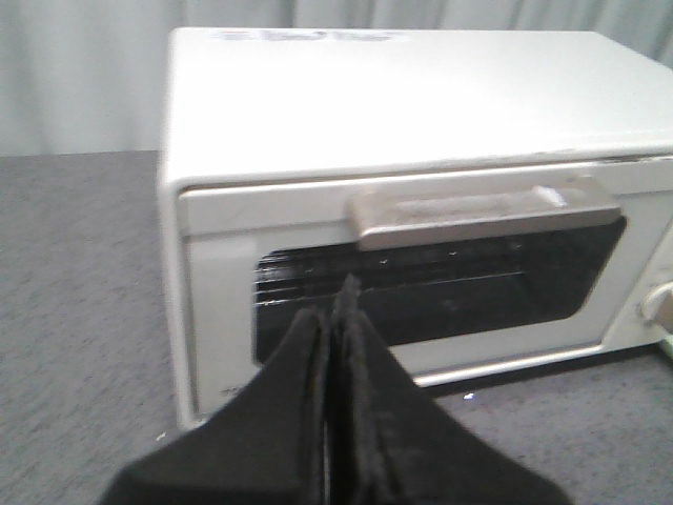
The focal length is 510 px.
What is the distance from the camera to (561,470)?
34.0 centimetres

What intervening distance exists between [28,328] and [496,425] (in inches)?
14.11

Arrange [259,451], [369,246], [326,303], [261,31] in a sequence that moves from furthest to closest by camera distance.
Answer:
[261,31]
[326,303]
[369,246]
[259,451]

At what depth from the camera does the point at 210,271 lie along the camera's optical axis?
0.253 meters

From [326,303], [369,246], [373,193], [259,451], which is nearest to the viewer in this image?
[259,451]

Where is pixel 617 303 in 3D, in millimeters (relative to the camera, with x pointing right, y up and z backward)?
(196, -52, -364)

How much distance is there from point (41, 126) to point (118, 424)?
39.9 cm

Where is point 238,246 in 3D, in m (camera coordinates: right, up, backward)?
(-0.048, -0.008, -0.247)

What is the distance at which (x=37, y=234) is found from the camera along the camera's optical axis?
0.496 m

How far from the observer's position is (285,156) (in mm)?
235

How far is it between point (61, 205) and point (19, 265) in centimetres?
9.5

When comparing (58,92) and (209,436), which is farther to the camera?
(58,92)

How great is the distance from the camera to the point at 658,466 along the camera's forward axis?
1.138 ft

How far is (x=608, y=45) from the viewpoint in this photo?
0.438 metres

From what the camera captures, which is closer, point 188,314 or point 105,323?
point 188,314

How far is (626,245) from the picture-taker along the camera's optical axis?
1.075 feet

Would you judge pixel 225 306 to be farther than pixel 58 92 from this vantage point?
No

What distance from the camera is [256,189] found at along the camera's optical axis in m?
0.230

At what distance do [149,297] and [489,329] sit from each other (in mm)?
278

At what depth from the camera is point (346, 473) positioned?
78mm

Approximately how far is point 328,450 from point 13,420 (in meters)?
0.333

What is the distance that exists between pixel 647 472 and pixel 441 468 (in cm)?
36.8

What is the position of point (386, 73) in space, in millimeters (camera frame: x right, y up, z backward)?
(32, 102, -339)
